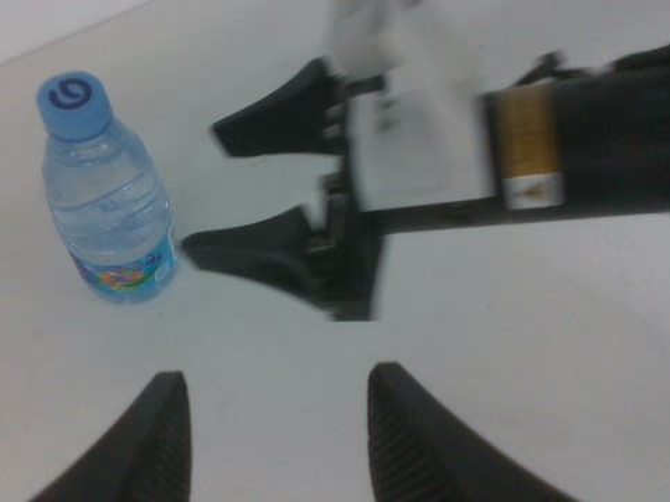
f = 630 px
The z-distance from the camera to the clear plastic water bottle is 319 mm.
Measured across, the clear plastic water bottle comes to 57 mm.
